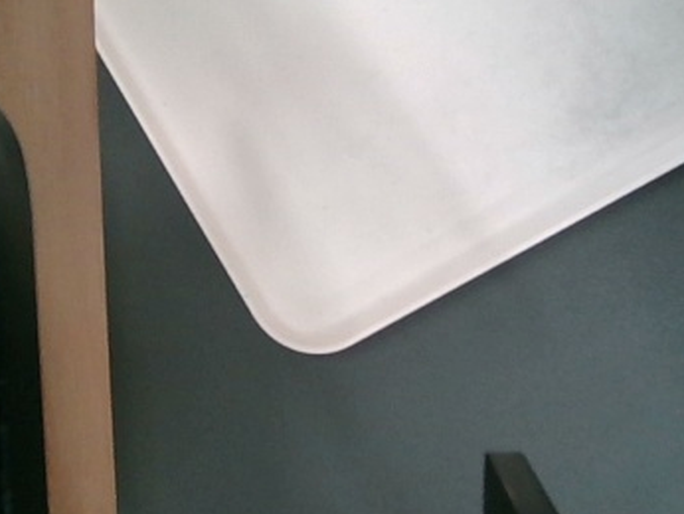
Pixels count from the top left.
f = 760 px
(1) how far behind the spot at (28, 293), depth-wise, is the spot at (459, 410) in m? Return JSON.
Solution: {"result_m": 0.261}
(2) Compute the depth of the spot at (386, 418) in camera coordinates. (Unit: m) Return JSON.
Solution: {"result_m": 0.384}
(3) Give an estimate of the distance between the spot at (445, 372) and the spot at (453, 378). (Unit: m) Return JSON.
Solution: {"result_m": 0.005}
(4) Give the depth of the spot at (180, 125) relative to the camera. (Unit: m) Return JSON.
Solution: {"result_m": 0.373}
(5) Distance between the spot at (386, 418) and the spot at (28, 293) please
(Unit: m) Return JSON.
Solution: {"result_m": 0.286}
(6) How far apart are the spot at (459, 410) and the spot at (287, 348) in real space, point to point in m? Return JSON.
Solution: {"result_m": 0.089}
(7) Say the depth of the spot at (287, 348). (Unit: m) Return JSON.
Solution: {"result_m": 0.386}
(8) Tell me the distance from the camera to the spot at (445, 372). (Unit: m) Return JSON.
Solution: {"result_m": 0.375}
